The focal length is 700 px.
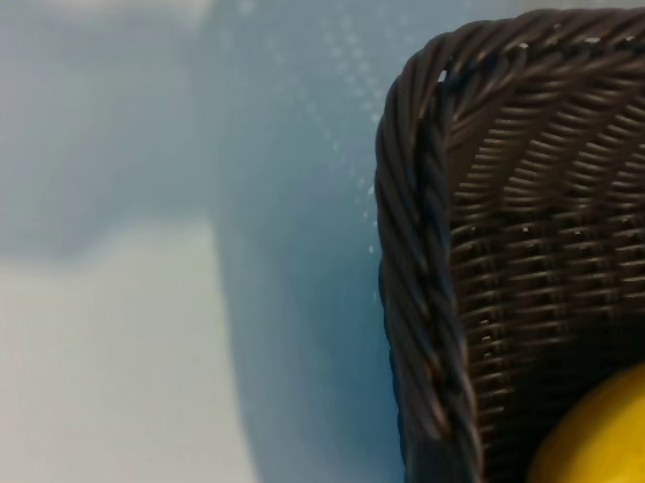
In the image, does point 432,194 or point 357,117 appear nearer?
point 432,194

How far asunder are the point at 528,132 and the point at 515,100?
23mm

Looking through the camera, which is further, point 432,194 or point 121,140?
point 121,140

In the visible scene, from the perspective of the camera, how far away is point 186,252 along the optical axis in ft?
0.701

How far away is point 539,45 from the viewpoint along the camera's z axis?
0.159 metres

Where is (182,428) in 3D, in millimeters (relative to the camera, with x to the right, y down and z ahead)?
(-42, 56, 208)

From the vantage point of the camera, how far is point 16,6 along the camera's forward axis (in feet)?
0.680

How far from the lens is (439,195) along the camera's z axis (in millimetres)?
150

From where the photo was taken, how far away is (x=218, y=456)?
0.689 ft

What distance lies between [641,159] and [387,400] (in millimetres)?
111

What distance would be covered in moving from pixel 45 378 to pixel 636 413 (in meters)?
0.170

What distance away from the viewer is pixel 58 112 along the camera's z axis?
0.208 m

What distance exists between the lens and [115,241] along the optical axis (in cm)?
20.8

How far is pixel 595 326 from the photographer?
0.232 metres

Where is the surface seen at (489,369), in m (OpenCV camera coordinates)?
(0.054, 0.041, 0.223)

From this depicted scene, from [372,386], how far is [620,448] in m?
0.075
